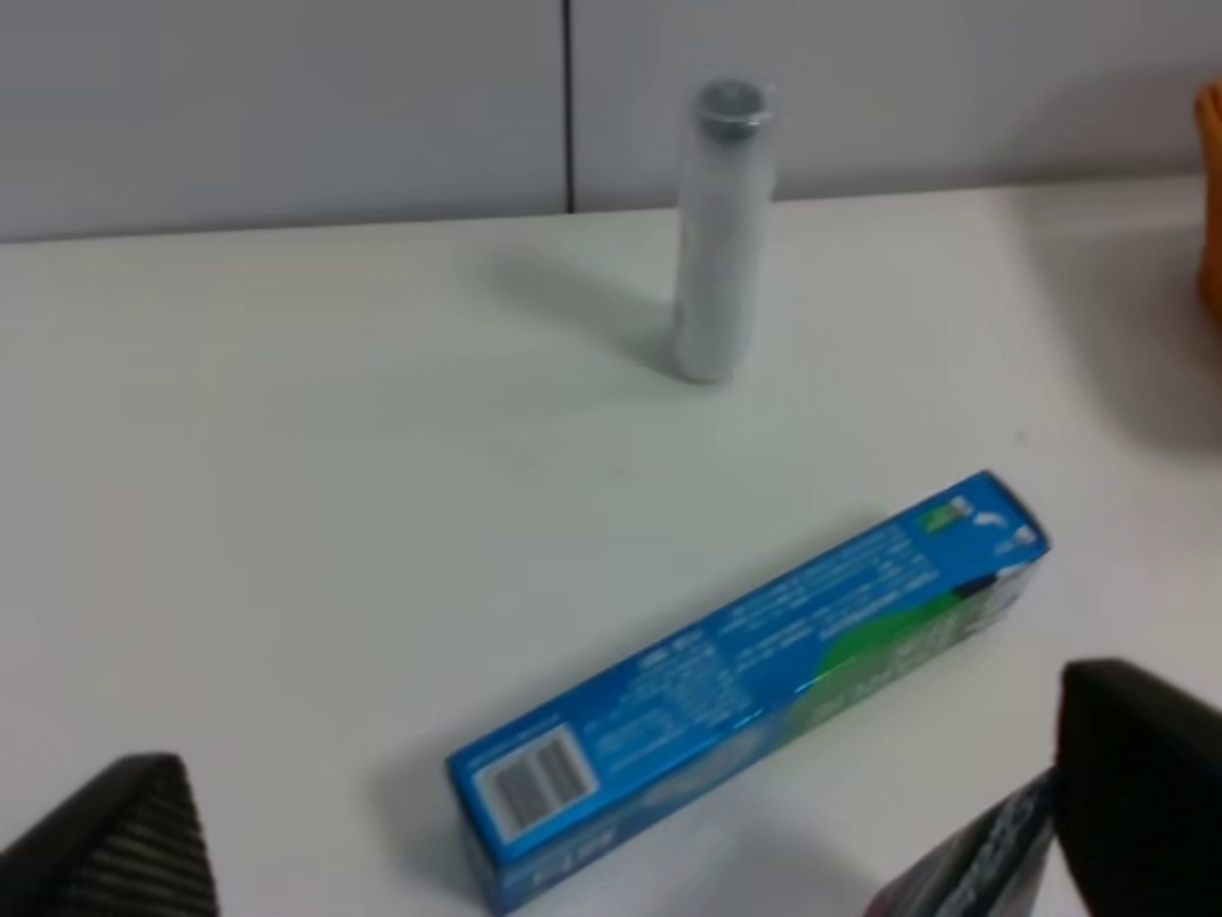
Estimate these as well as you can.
At what distance from the camera does the bottle at <728, 176> appear? Answer: 46.4 centimetres.
Find the true width of the bottle at <728, 176>. Answer: 3.7 centimetres.
